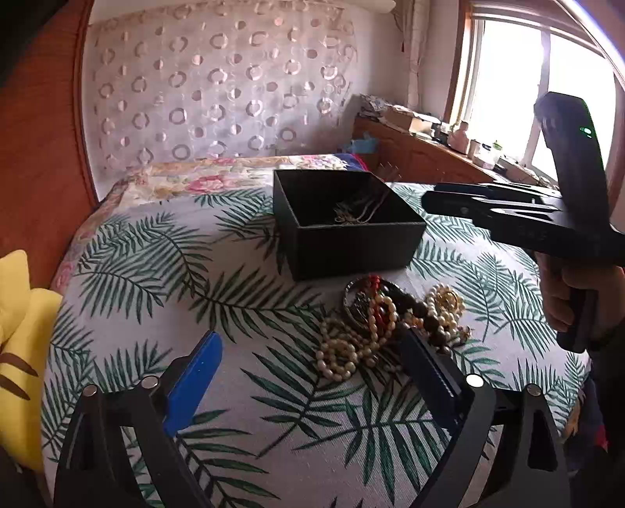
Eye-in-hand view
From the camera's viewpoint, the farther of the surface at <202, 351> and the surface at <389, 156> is the surface at <389, 156>.
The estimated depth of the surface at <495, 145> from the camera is 43.9 inches.
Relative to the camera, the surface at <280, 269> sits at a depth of 8.8 inches.
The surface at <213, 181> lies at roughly 40.8 inches from the camera.
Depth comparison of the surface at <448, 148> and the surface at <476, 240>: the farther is the surface at <448, 148>.
